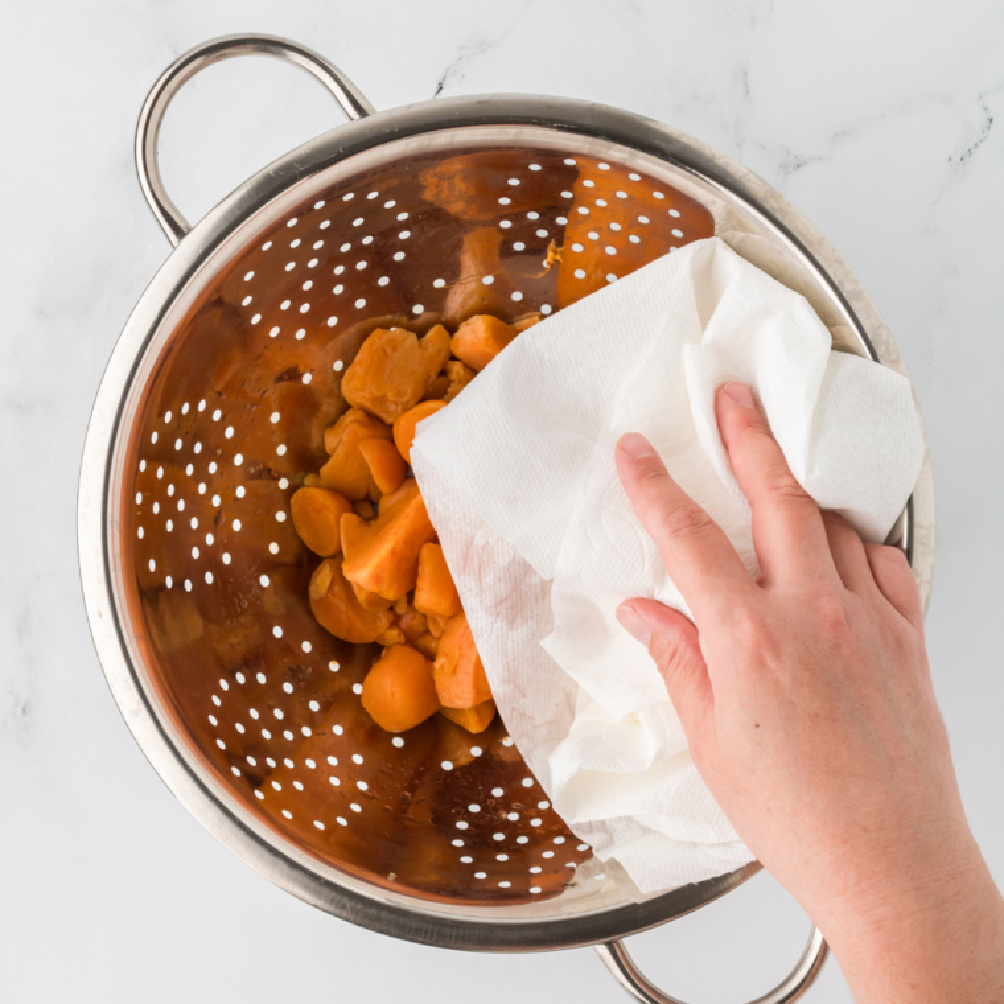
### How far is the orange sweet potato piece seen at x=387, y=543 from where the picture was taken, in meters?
That's 0.386 meters.

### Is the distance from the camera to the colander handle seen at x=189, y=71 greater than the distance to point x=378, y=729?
No.

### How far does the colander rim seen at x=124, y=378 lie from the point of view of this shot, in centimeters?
About 33.6 centimeters from the camera.

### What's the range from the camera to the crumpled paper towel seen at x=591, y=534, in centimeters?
It's roughly 34.6 centimeters from the lens.

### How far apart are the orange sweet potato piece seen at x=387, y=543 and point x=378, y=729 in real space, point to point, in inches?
Roughly 2.9 inches in a straight line.

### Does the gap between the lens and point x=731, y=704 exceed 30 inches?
No.

